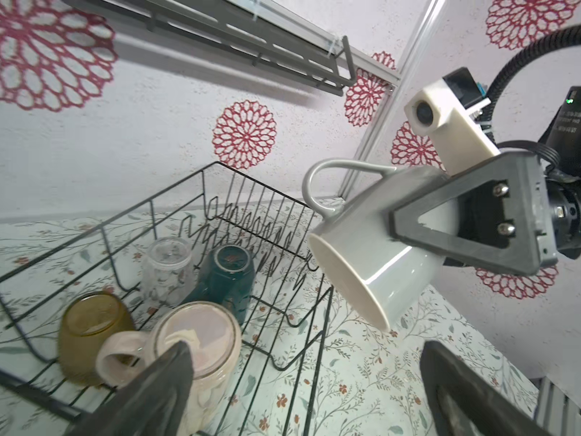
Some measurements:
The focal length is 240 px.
Prompt: Suppose the dark teal mug located at (227, 271) is dragged straight away from the amber tumbler. Which way does it move in the camera's view, right or left?
Response: Right.

Prompt: To make the amber tumbler bump the grey mug located at (380, 271) by a sideways shove, should the shove go leftward or rightward, as the camera sees it?
Response: Rightward.

Prompt: To make 'the grey mug located at (380, 271) is ___ the camera than the dark teal mug located at (227, 271)' true, which would you put in the blank, closer to or farther from?
Response: Closer to.

Prompt: Someone behind the camera has a finger on the grey mug located at (380, 271). Should I tell them to slide it left or right to reach the dark teal mug located at (227, 271)?
Response: Left.

